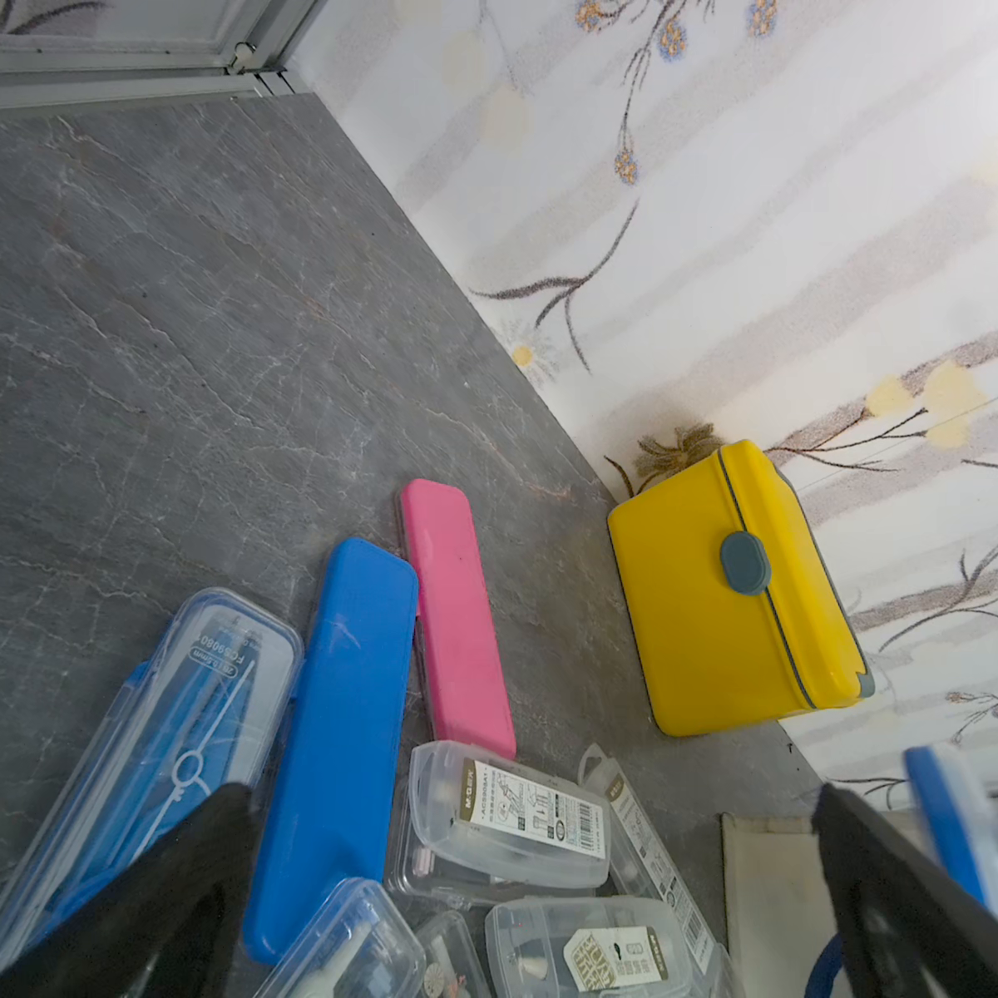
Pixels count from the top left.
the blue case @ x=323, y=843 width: 48 millimetres
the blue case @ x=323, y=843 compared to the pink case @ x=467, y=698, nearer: the blue case
